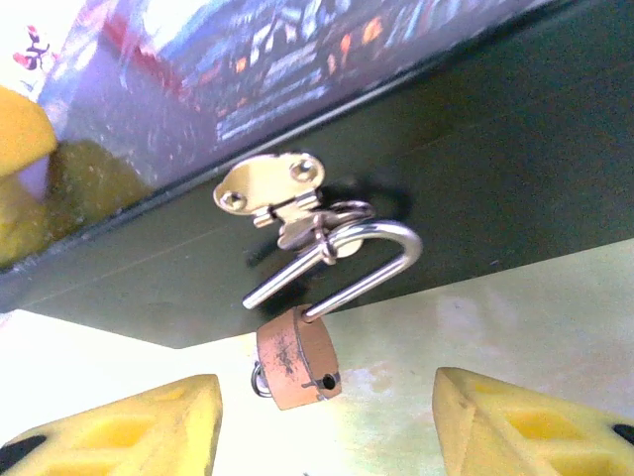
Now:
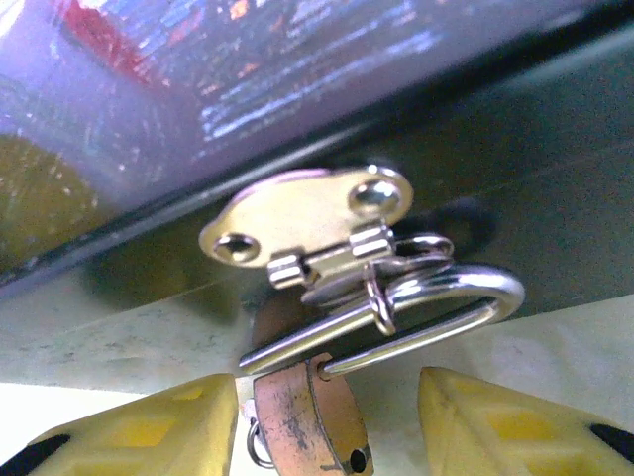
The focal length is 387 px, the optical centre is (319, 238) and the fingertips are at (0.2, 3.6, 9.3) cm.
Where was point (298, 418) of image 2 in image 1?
[286, 350]
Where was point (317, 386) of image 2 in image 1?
[300, 325]
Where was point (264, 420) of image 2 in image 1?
[263, 357]
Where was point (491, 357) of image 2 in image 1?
[437, 311]
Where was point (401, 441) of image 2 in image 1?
[367, 376]
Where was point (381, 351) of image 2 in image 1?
[342, 295]
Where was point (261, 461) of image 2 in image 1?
[261, 393]
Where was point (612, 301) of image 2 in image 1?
[523, 267]
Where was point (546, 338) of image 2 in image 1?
[477, 296]
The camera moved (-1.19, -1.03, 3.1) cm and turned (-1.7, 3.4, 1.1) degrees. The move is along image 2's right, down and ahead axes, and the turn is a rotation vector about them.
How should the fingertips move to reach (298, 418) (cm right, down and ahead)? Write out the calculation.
Same point in image 1: (286, 350)
Lens distortion: small
With the camera's turn undone = (286, 350) rotated by (1.7, -3.4, -1.1) degrees = (265, 339)
Disparity in y = 339 − 418 = -79 px
Pixels from centre = 339 − 238 = 101 px
Depth = (focal length × move down − pixels from centre × move ahead) / disparity = (387 × (-1.03) − 101 × 3.1) / (-79) = (-398.61 − 313.1) / (-79) = -711.71 / (-79) = 9.0 cm
Right of the camera = (x − centre x) × depth / focal length = (298 − 319) × 9.0 / 387 = -0.5 cm
Down from the camera = (y − centre y) × depth / focal length = (418 − 238) × 9.0 / 387 = 4.2 cm
Offset = (right, down, depth) − fingertips = (-0.5, 4.2, 9.0) − (0.2, 3.6, 9.3) = (-0.7, 0.6, -0.3) cm
Is that point where the fingertips would close? yes
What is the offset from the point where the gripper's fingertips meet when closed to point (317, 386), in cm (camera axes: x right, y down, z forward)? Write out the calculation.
Same point in image 1: (300, 325)
Lens distortion: small
With the camera's turn undone = (300, 325) rotated by (1.7, -3.4, -1.1) degrees = (279, 314)
Disparity in y = 314 − 386 = -72 px
Pixels from centre = 314 − 238 = 76 px
Depth = (focal length × move down − pixels from centre × move ahead) / disparity = (387 × (-1.03) − 76 × 3.1) / (-72) = (-398.61 − 235.6) / (-72) = -634.21 / (-72) = 8.8 cm
Right of the camera = (x − centre x) × depth / focal length = (317 − 319) × 8.8 / 387 = 0.0 cm
Down from the camera = (y − centre y) × depth / focal length = (386 − 238) × 8.8 / 387 = 3.4 cm
Offset = (right, down, depth) − fingertips = (0.0, 3.4, 8.8) − (0.2, 3.6, 9.3) = (-0.2, -0.2, -0.5) cm
Is that point where the fingertips would close? yes
